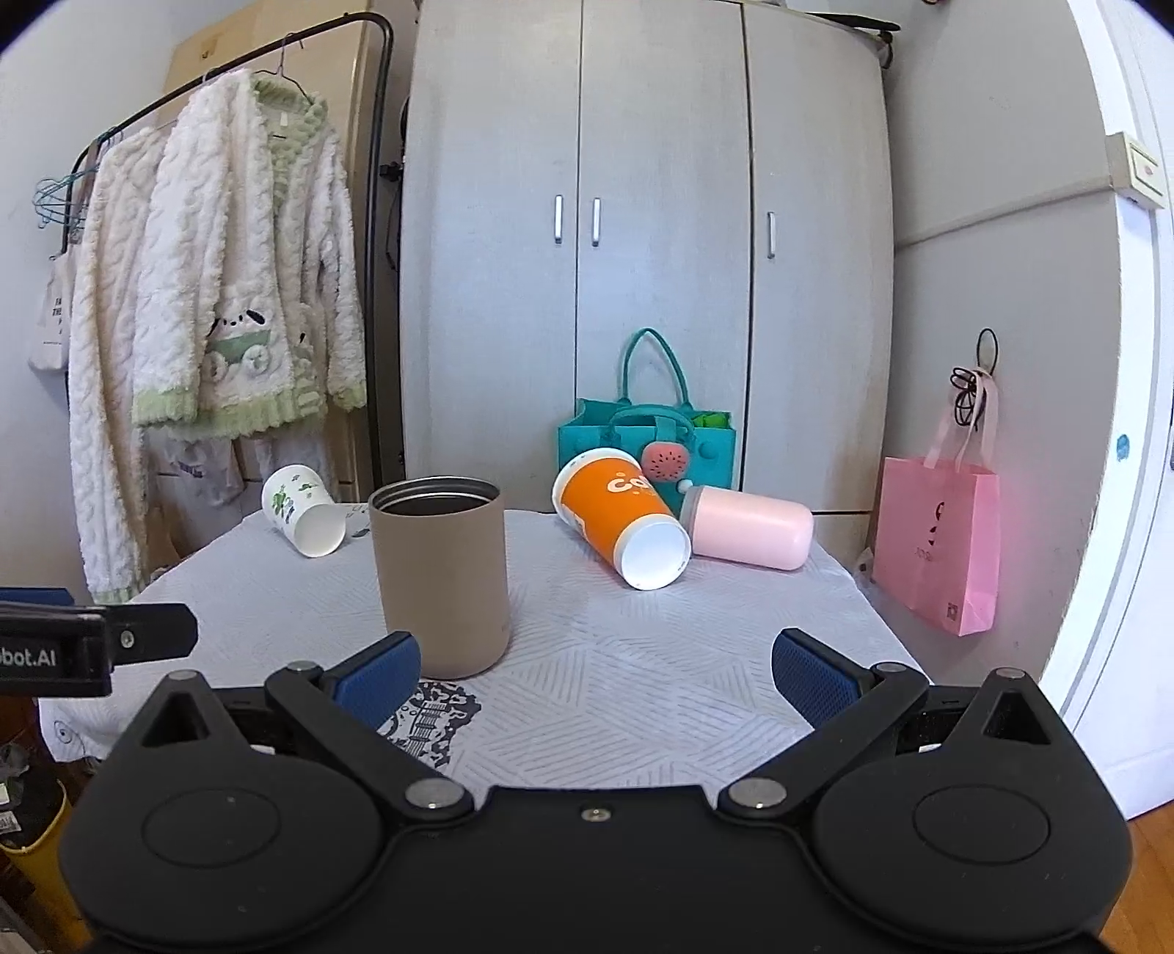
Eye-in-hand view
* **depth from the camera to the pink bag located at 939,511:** 79.5 centimetres.
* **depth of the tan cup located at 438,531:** 26.1 centimetres.
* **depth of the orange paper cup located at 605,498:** 43.4 centimetres.
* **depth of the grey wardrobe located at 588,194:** 91.7 centimetres.
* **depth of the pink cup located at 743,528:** 44.0 centimetres.
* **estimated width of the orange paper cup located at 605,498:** 6.8 centimetres.
